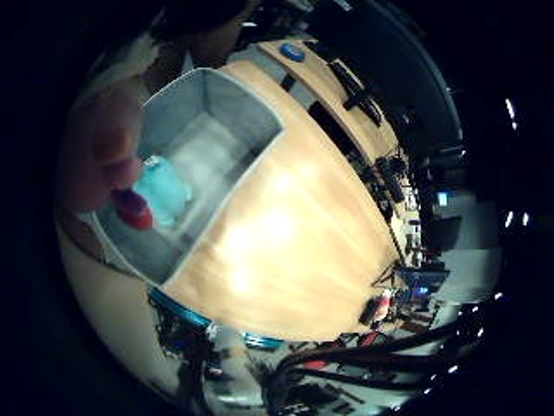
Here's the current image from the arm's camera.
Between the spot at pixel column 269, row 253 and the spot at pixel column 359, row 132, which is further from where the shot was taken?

The spot at pixel column 359, row 132.

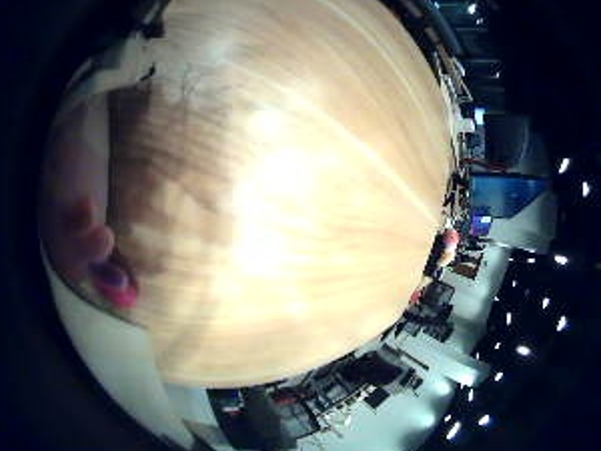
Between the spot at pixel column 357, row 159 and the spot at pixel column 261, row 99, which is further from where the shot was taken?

The spot at pixel column 357, row 159.

